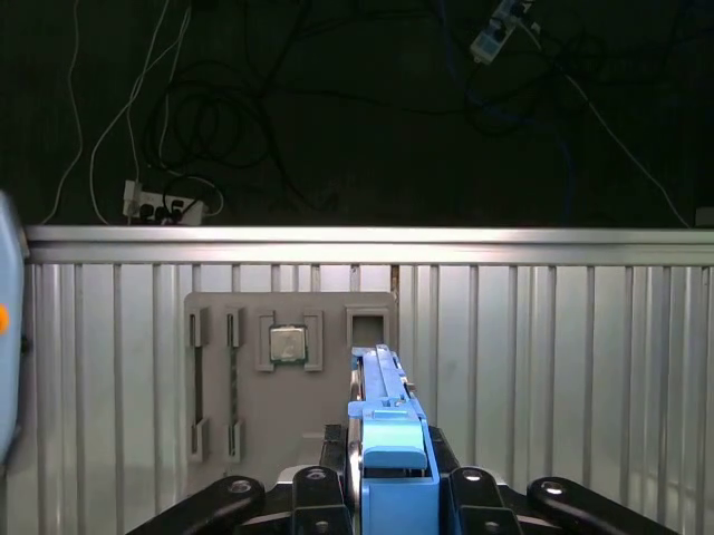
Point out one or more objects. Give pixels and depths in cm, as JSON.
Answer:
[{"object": "grey tray", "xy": [223, 311], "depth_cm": 42.6}, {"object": "chip", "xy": [287, 344], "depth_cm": 42.1}, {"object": "disk", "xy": [383, 390], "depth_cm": 16.3}, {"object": "desk", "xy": [557, 336], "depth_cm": 44.5}]

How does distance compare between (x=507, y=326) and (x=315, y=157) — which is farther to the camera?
(x=315, y=157)

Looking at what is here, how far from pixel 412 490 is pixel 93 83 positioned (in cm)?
149.0

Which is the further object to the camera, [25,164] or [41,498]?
[25,164]

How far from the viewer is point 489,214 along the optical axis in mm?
1275

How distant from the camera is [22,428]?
43.8 cm

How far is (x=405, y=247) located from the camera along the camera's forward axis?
17.40 inches

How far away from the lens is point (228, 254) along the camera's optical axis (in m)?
0.44

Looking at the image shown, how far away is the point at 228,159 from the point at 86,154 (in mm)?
408

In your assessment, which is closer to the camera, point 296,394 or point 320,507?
point 320,507

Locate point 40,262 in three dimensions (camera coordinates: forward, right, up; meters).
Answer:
(0.436, -0.316, 0.011)

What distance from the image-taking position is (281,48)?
123.9 centimetres

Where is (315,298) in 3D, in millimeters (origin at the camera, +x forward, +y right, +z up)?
(431, -41, -24)

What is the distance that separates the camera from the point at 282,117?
1.25 metres

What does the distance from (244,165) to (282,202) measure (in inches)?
5.91

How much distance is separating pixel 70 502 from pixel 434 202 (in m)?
1.07

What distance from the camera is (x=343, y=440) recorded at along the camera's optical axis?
0.438 ft

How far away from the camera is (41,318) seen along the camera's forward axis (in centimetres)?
43.9
